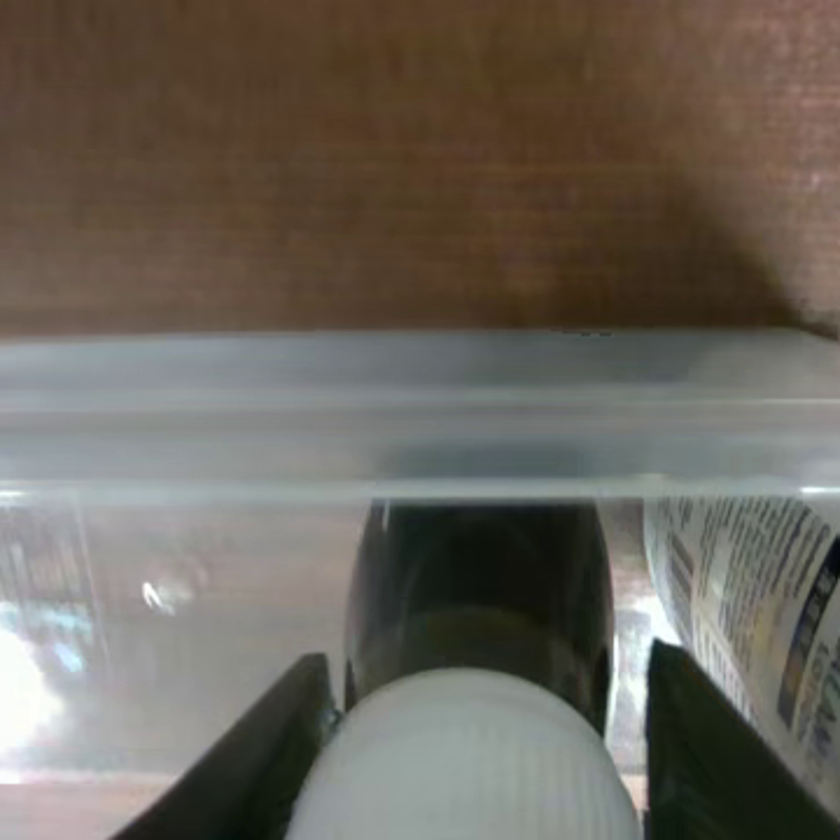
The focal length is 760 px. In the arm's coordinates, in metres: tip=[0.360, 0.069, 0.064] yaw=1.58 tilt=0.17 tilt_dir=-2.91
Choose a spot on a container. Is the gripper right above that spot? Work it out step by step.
Container: at (71, 421)
Where the gripper would land: (472, 488)
Offset right in the image: about -0.090 m
Offset up in the image: about 0.014 m
Image right, in the arm's axes = (cos(yaw), sin(yaw)) = (cos(1.58), sin(1.58)) = (-0.009, 1.000)
Image up, in the arm's axes = (-sin(yaw), cos(yaw)) = (-1.000, -0.009)
Move = offset right * image right + offset up * image up = -0.090 * (-0.009, 1.000) + 0.014 * (-1.000, -0.009) = (-0.013, -0.090) m
New position = tip + move = (0.360, 0.069) + (-0.013, -0.090) = (0.347, -0.021) m
Length of the move = sqrt((-0.013)^2 + (-0.090)^2) = 0.091 m
Lined up (within 0.02 m)? 0.091 >= 0.02, so no
